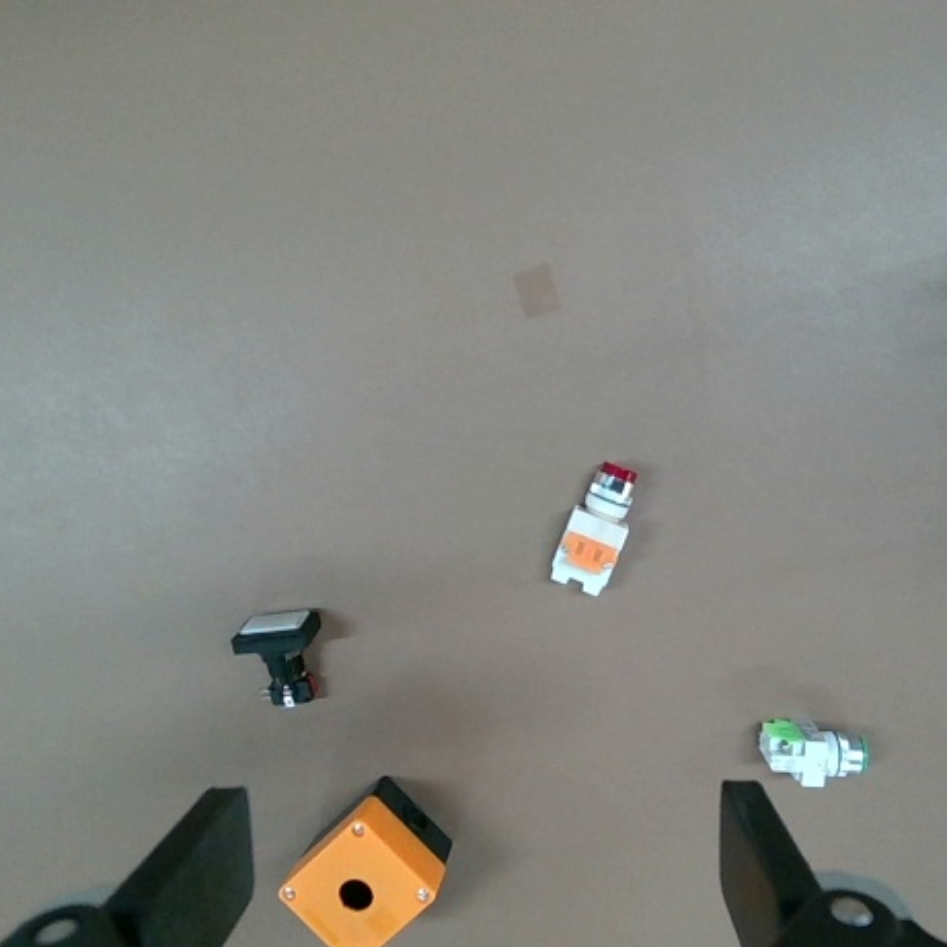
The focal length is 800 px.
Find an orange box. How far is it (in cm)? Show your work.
Location: (372, 872)
Endpoints: (326, 829), (413, 917)
Apparent size = sqrt((413 - 326)**2 + (917 - 829)**2) = 124 px
Real size ~ 7.6 cm
Distance = focal length * real size / apparent size = 800 * 7.6 / 124 = 49.0 cm
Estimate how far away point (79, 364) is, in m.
0.53
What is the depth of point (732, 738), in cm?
53.5
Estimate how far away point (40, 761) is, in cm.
56.9
